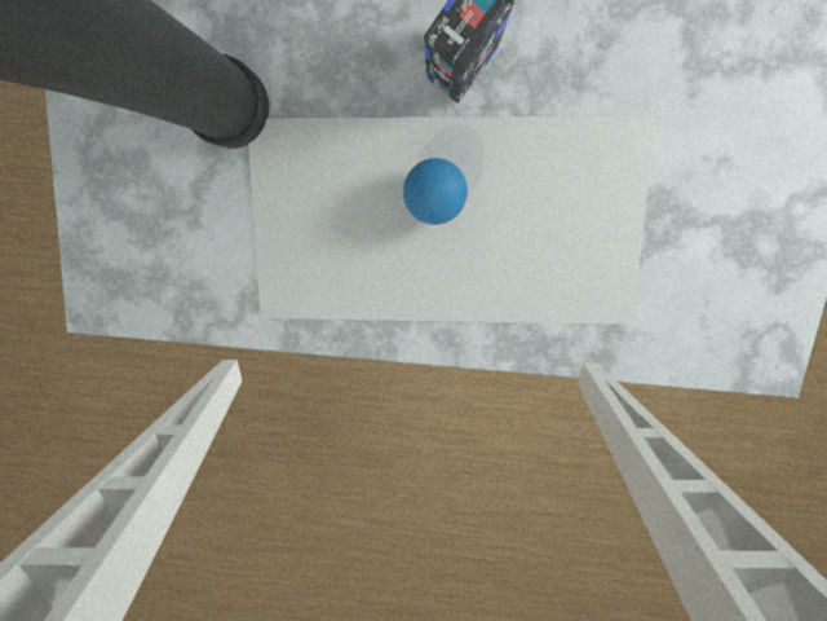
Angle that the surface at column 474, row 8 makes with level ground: 0°
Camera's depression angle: 78°
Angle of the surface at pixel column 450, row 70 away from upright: 0°
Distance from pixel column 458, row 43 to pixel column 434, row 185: 11.6 centimeters
